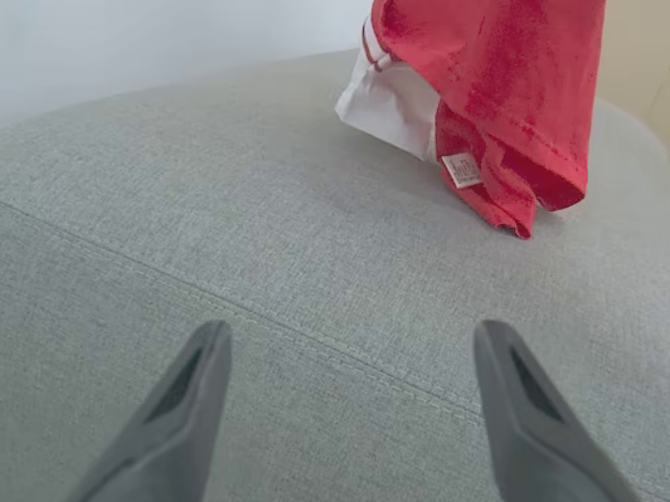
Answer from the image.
So how far is the surface at <189, 237> from the surface at <533, 6>?
A: 35.1 centimeters
B: 15.5 centimeters
C: 23.3 centimeters
Answer:
C: 23.3 centimeters
Depth estimate for the surface at <533, 6>, please.
A: 54.6 centimeters
B: 23.4 centimeters
C: 83.4 centimeters
D: 35.8 centimeters
Answer:
D: 35.8 centimeters
need distance the surface at <602, 497> to the surface at <229, 308>
A: 48.5 centimeters
B: 180.9 centimeters
C: 25.1 centimeters
D: 93.7 centimeters
Answer:
C: 25.1 centimeters
